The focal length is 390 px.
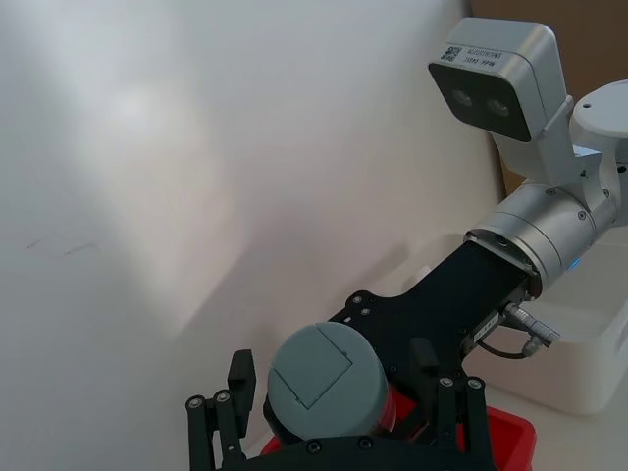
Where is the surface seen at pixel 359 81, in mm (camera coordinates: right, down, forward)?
(73, -249, 648)

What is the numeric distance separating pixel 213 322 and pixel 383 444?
408mm

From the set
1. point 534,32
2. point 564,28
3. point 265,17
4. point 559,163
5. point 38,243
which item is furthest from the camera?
point 564,28

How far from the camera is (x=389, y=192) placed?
708mm

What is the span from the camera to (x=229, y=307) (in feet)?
1.695

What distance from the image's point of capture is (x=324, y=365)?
171 mm

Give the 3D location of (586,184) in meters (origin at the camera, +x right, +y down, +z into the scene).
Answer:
(0.164, -0.027, 0.232)

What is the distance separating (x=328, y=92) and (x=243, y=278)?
316mm

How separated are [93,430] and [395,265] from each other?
52.0cm

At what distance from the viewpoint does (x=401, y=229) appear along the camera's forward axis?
73.2cm

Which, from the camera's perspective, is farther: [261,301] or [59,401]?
[261,301]

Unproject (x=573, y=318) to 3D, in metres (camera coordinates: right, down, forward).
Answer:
(0.377, 0.130, 0.561)

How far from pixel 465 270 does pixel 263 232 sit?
348mm

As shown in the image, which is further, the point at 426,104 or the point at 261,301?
the point at 426,104

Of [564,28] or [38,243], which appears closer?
[38,243]

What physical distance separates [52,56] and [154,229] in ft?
0.659

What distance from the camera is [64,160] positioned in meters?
0.396

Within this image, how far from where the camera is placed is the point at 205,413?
154 mm

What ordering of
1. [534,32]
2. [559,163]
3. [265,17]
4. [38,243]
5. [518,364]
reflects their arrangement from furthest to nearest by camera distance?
[265,17] > [518,364] > [38,243] > [559,163] > [534,32]

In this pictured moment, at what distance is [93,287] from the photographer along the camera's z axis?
0.417 meters

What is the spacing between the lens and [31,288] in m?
0.383

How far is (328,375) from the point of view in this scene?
0.170 metres

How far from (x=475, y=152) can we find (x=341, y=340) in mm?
825
